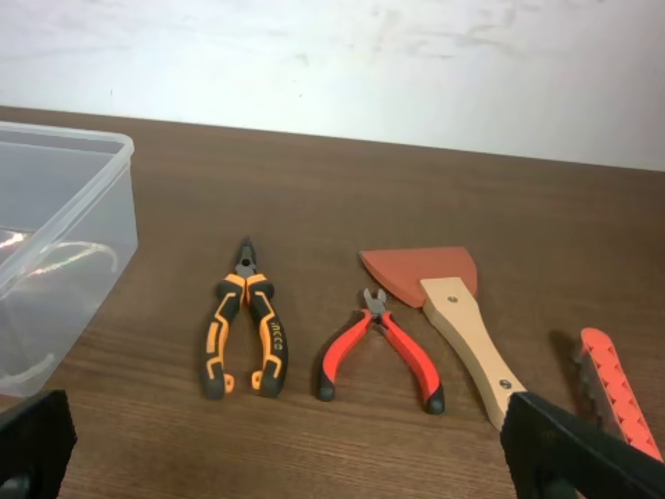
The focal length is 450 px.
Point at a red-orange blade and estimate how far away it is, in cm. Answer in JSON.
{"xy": [399, 268], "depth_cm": 37.2}
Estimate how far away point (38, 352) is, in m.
0.265
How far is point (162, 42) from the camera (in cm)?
58.3
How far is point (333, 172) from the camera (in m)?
0.528
